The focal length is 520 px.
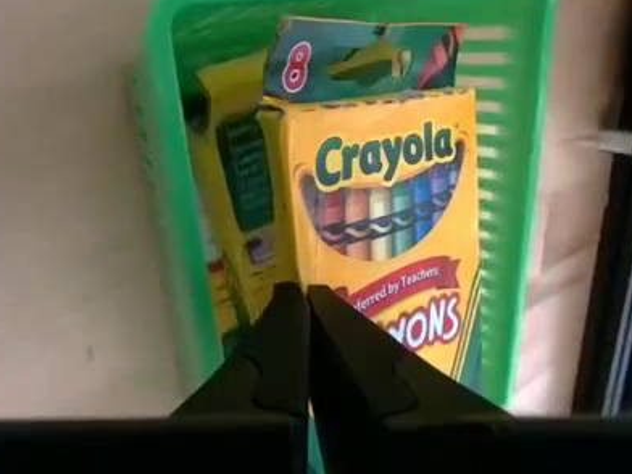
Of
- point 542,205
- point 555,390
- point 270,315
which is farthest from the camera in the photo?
point 555,390

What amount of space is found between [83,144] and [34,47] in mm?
26

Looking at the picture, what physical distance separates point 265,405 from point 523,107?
0.439 feet

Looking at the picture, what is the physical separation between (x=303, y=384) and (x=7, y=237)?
102mm

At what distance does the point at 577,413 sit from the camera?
379 mm

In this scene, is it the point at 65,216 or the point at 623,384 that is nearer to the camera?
the point at 65,216

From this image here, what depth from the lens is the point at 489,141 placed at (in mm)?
167

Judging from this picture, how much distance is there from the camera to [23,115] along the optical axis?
0.402 feet

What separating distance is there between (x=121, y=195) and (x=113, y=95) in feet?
0.09

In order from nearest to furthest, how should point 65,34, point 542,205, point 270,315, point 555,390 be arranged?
point 270,315 < point 65,34 < point 542,205 < point 555,390

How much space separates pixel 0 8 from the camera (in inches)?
4.44

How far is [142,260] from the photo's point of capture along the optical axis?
0.15m

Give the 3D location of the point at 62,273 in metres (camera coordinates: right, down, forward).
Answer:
(-0.071, 0.010, 0.141)

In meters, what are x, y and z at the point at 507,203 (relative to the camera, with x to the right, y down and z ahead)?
(0.060, -0.011, 0.172)

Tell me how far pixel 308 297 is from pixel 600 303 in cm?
30.1

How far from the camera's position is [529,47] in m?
0.15

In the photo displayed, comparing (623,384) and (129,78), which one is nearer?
(129,78)

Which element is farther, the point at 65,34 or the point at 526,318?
the point at 526,318

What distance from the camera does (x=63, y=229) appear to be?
0.14m

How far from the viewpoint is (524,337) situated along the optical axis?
0.31 metres

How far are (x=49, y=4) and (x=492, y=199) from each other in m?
0.14

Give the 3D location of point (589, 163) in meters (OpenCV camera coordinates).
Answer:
(0.145, -0.039, 0.295)

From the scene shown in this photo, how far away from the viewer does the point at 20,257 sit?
0.13 meters
